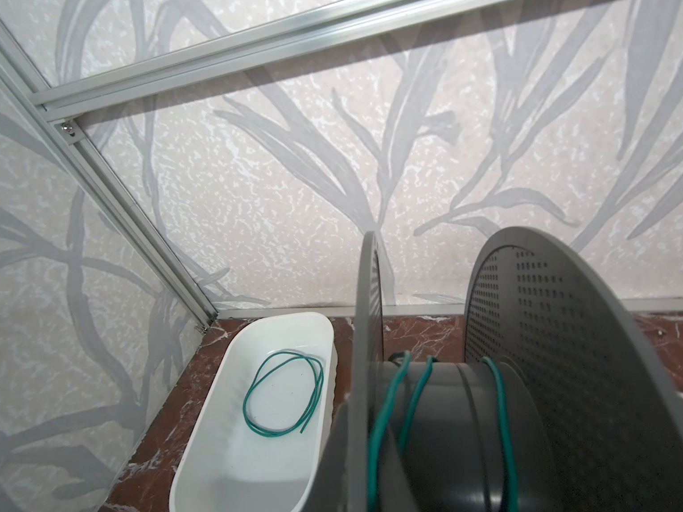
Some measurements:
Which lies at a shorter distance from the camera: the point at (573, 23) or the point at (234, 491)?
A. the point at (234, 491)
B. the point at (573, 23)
B. the point at (573, 23)

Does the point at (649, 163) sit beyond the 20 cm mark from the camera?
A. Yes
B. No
A. Yes

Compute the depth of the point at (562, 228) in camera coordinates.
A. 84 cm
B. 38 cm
B. 38 cm

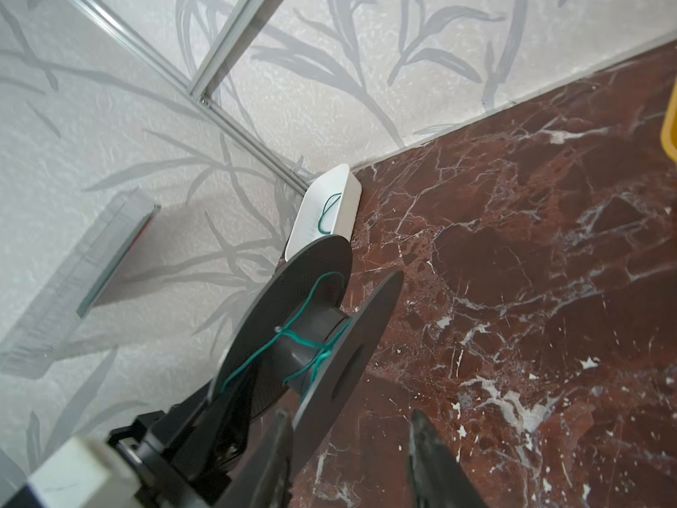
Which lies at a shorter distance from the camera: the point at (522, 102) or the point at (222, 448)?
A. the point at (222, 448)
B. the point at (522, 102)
A. the point at (222, 448)

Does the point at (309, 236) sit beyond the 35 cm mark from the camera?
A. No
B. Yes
B. Yes

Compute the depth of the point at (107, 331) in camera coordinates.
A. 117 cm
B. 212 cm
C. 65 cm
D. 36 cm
C. 65 cm

